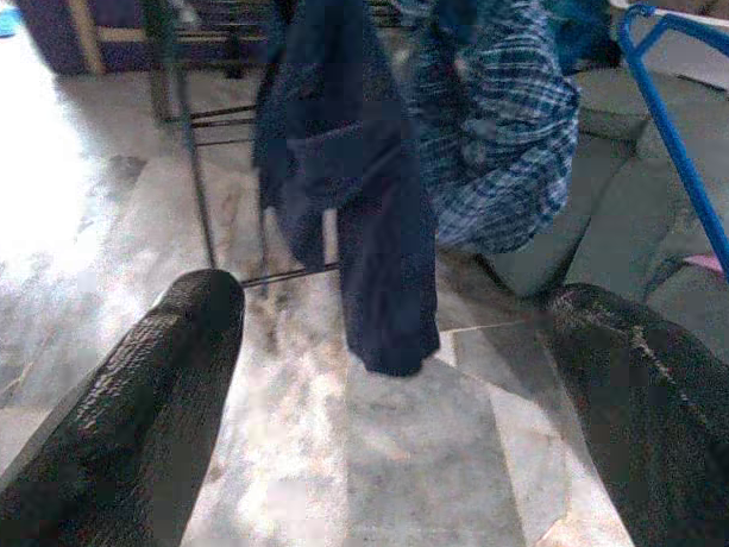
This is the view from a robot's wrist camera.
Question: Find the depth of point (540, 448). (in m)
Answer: 0.916

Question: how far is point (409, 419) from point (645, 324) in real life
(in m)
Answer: 0.884

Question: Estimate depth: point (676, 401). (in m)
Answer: 0.064

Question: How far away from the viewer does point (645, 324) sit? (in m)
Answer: 0.073

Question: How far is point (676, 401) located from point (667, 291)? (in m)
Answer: 0.851

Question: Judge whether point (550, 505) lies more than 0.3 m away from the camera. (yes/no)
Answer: yes

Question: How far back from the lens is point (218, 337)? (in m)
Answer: 0.083

